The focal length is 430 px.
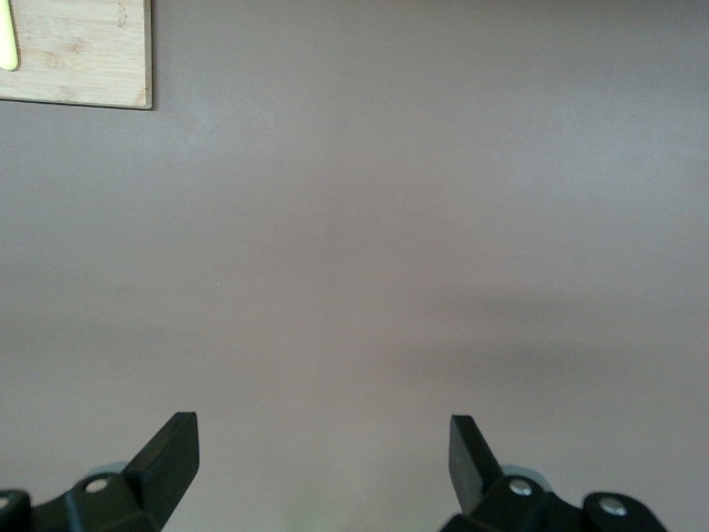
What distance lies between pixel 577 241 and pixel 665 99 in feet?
0.670

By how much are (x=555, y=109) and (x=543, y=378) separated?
1.197ft

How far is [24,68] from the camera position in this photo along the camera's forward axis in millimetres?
512

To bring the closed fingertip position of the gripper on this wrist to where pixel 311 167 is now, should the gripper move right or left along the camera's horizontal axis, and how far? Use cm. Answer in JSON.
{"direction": "left", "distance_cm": 4.7}

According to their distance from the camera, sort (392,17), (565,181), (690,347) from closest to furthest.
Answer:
(392,17) < (565,181) < (690,347)

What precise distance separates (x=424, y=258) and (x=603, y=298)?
0.255 metres

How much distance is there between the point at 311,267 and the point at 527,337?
1.031 feet

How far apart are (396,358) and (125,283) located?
1.254 ft

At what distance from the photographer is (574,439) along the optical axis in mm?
625

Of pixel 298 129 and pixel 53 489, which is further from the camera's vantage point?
pixel 53 489

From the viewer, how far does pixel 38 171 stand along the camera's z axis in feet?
1.792

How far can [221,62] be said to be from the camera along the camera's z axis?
0.524 metres

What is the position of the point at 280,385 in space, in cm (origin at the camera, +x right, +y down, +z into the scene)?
(-10.8, 16.6, 60.5)

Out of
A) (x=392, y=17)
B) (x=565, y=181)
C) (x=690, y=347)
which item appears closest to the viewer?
(x=392, y=17)

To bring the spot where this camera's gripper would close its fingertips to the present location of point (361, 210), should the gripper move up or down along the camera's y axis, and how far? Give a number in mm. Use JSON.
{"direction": "up", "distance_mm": 135}

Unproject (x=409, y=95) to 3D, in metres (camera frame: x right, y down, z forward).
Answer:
(0.065, -0.215, 0.534)

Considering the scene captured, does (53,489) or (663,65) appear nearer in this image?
(663,65)

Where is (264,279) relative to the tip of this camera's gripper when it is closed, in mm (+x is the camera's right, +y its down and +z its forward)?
(-114, -44, 413)

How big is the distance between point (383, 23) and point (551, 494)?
1.786ft

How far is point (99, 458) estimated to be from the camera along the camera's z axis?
0.623m

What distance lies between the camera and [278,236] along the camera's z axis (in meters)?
0.566

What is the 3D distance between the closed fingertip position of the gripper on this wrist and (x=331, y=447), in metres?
0.503

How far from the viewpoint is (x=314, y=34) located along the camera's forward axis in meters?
0.519

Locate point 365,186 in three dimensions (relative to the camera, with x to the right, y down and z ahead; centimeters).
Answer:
(1.0, -10.5, 55.5)

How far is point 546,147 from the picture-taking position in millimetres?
547

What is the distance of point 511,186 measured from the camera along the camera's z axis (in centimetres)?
55.6

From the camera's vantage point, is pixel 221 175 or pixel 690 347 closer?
pixel 221 175
